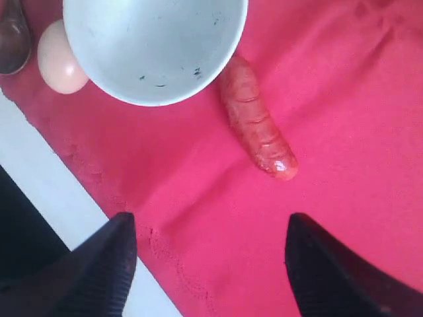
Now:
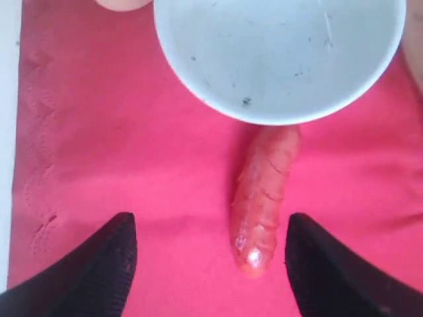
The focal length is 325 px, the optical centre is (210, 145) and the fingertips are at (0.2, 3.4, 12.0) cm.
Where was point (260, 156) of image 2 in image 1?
[230, 101]
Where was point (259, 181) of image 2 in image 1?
[240, 118]
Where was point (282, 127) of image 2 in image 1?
[229, 68]
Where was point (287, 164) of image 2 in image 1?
[251, 91]
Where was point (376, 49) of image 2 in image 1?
out of view
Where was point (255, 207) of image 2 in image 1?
[251, 136]
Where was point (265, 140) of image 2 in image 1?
[226, 88]
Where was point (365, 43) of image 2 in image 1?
out of view
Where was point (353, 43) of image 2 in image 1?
out of view
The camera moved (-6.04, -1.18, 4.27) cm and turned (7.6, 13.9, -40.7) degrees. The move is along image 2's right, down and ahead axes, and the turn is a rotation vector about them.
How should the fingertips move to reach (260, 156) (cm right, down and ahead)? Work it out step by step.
Same point in image 1: (230, 101)
Lens distortion: small
With the camera's turn undone = (230, 101) rotated by (-7.6, -13.9, 40.7) degrees = (166, 138)
Parallax in x = 166 - 260 = -94 px
Pixels from centre = 166 - 210 = -44 px
Depth = (focal length × move right - pixels from centre × move ahead) / parallax = (325 × (-6.04) - (-44) × 4.27) / (-94) = (-1963 - (-187.88)) / (-94) = -1775.12 / (-94) = 18.9 cm
Right of the camera = (x - centre x) × depth / focal length = (260 - 210) × 18.9 / 325 = 2.9 cm
Down from the camera = (y - centre y) × depth / focal length = (156 - 145) × 18.9 / 325 = 0.6 cm
Offset = (right, down, depth) - fingertips = (2.9, 0.6, 18.9) - (0.2, 3.4, 12.0) = (2.7, -2.8, 6.9) cm
Between the fingers? no
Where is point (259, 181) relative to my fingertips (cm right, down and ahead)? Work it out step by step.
Same point in image 1: (240, 118)
Lens distortion: small
With the camera's turn undone = (240, 118) rotated by (-7.6, -13.9, 40.7) degrees = (163, 157)
Parallax in x = 163 - 259 = -96 px
Pixels from centre = 163 - 210 = -47 px
Depth = (focal length × move right - pixels from centre × move ahead) / parallax = (325 × (-6.04) - (-47) × 4.27) / (-96) = (-1963 - (-200.69)) / (-96) = -1762.31 / (-96) = 18.4 cm
Right of the camera = (x - centre x) × depth / focal length = (259 - 210) × 18.4 / 325 = 2.8 cm
Down from the camera = (y - centre y) × depth / focal length = (181 - 145) × 18.4 / 325 = 2.0 cm
Offset = (right, down, depth) - fingertips = (2.8, 2.0, 18.4) - (0.2, 3.4, 12.0) = (2.6, -1.4, 6.4) cm
Between the fingers? no
